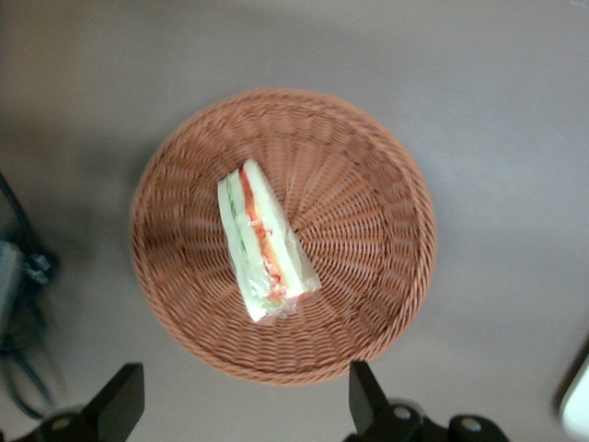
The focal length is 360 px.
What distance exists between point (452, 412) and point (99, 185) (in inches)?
19.47

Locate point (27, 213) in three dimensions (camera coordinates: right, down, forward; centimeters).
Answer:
(-30.4, -1.4, 40.0)

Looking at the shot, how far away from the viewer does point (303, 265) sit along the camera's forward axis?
30.5 cm

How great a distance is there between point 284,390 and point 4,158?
0.41 meters

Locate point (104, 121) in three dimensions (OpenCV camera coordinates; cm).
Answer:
(-20.4, -11.1, 37.6)

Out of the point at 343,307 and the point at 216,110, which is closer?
the point at 216,110

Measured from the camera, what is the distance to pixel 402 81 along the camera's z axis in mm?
359

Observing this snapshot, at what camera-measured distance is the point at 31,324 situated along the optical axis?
424mm

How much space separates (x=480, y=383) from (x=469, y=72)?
1.166ft

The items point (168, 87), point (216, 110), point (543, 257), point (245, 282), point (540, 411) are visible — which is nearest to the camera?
point (245, 282)

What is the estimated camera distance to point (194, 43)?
1.171 ft

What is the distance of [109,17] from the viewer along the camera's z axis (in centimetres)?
35.4

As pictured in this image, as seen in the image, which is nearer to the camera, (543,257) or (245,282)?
(245,282)

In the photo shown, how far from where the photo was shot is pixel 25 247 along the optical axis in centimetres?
39.5

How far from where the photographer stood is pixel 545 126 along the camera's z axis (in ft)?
1.19

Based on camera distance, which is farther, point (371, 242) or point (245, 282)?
point (371, 242)

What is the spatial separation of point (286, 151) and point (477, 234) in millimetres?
226

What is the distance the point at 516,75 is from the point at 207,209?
1.121 feet

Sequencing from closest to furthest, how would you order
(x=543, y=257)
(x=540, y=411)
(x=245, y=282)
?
1. (x=245, y=282)
2. (x=543, y=257)
3. (x=540, y=411)

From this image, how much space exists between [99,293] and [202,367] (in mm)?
150

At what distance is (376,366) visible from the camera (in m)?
0.43

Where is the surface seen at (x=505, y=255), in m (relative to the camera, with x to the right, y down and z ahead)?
(0.231, 0.033, 0.393)

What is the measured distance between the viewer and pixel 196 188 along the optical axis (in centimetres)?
37.5
